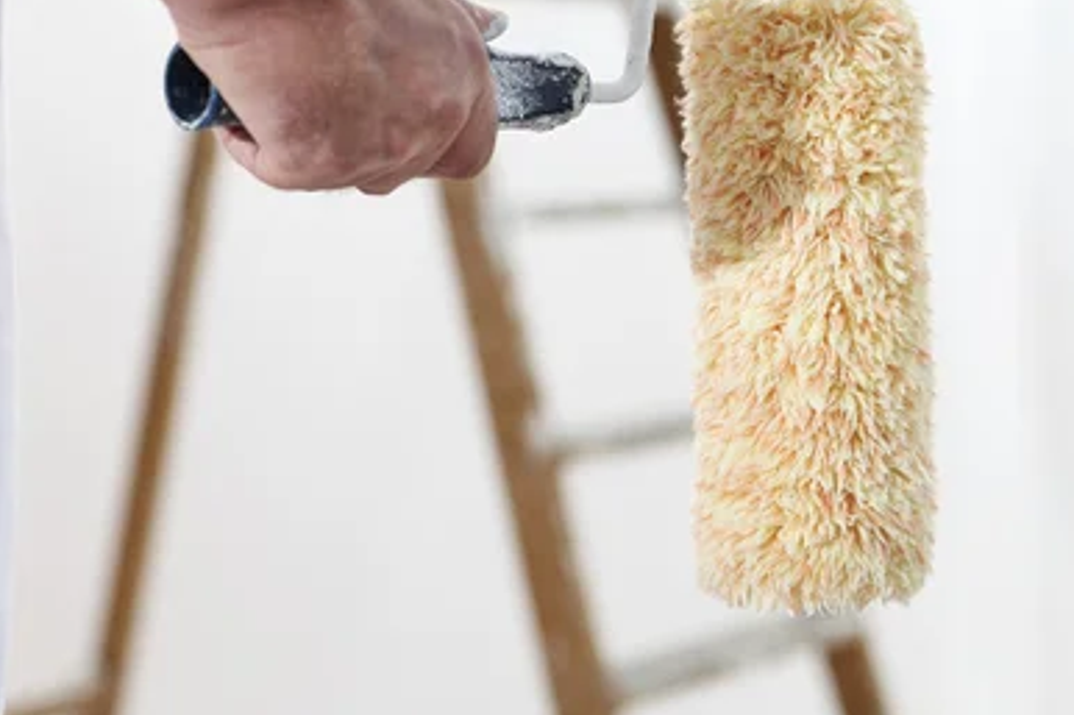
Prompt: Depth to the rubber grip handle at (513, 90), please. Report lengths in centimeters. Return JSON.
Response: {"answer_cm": 99.7}

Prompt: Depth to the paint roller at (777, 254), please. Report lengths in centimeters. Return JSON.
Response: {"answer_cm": 102.1}

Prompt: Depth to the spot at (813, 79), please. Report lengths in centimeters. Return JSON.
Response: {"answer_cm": 102.0}

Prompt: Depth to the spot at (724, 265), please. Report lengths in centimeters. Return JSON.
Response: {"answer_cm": 104.1}

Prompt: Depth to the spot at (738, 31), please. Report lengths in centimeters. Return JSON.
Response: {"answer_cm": 103.0}

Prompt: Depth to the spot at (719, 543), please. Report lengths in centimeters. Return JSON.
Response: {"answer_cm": 103.3}

